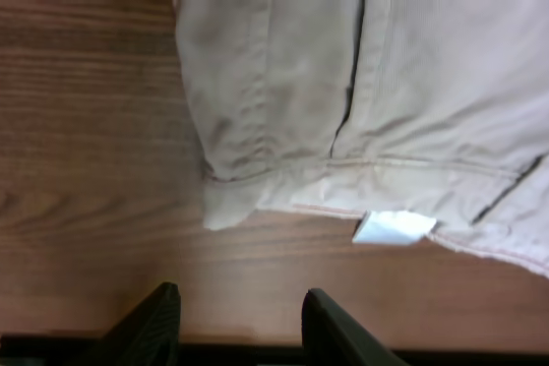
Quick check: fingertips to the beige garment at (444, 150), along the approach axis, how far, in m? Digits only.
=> 0.064
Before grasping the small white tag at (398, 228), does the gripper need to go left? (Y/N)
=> N
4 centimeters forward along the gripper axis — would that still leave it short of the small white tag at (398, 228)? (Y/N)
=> Y
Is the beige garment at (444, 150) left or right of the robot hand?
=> right
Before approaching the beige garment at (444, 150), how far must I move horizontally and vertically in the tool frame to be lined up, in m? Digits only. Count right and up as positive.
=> 0.088, 0.023
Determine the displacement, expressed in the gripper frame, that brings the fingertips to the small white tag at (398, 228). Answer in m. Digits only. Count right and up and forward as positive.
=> 0.088, -0.033, 0.087
